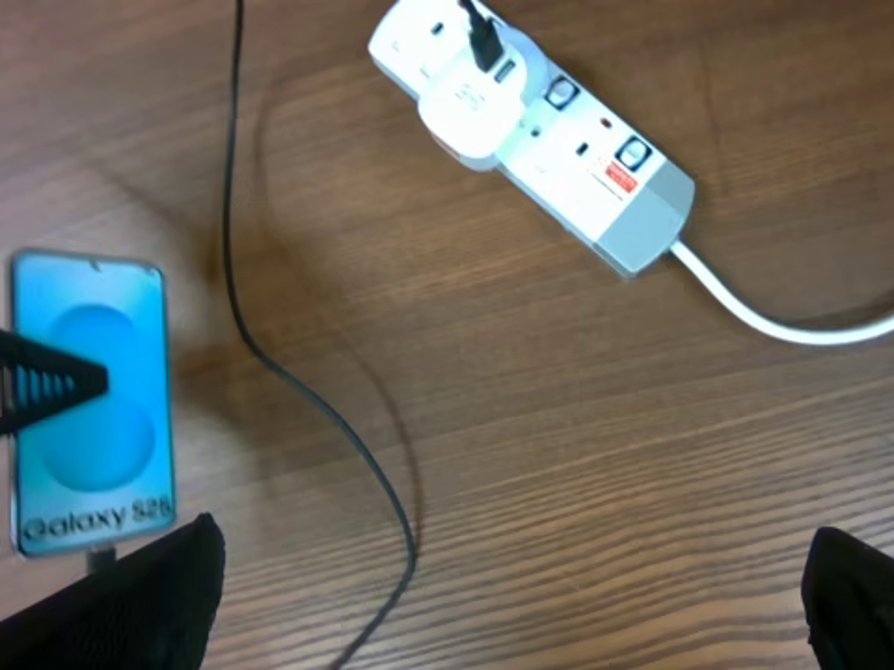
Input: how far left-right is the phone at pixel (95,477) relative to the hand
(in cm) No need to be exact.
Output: left 20
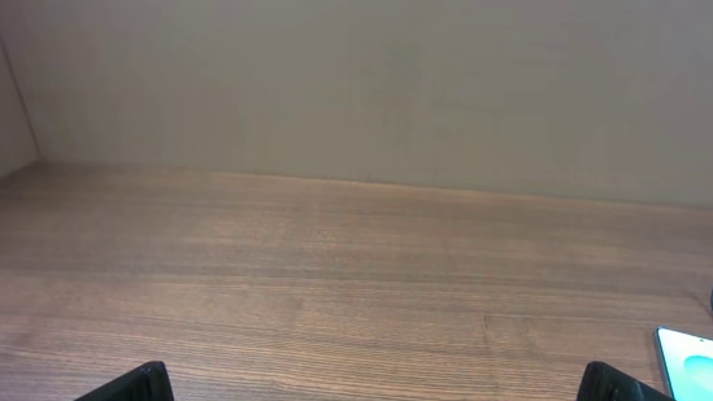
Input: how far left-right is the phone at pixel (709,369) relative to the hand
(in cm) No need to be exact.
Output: right 26
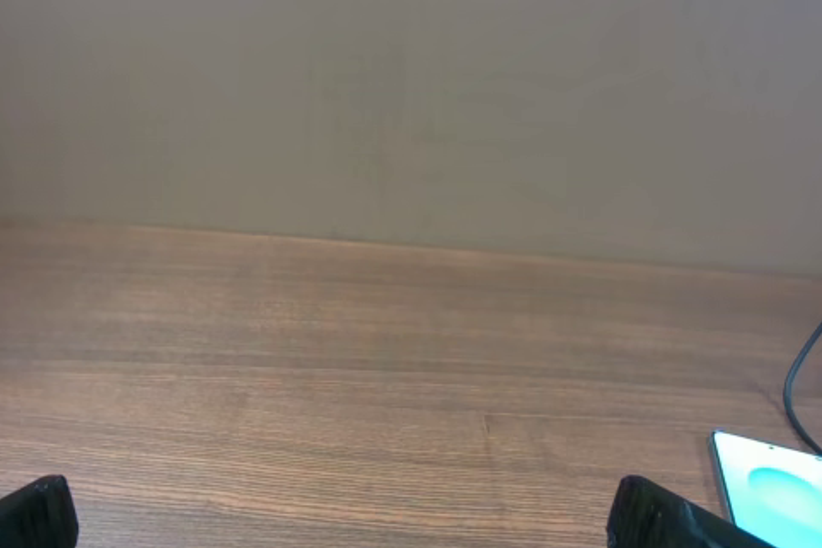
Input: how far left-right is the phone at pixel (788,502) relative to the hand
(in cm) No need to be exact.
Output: right 26
